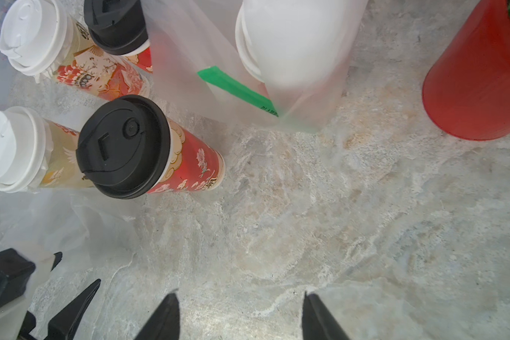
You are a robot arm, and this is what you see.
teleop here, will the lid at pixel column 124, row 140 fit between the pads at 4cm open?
No.
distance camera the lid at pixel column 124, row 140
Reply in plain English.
21.7cm.
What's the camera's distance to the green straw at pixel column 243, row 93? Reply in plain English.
The camera is 17.3cm from the green straw at pixel column 243, row 93.
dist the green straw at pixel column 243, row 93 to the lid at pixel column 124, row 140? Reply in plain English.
Somewhere around 11.4cm.
